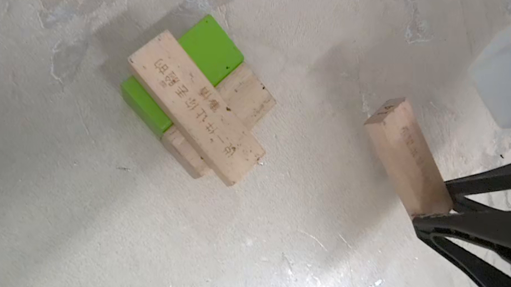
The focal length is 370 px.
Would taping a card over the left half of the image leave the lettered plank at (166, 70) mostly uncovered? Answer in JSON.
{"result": "no"}
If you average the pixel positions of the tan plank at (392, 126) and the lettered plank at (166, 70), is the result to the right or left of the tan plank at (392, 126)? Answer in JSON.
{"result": "left"}
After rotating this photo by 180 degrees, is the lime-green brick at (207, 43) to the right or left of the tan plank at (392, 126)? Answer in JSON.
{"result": "right"}
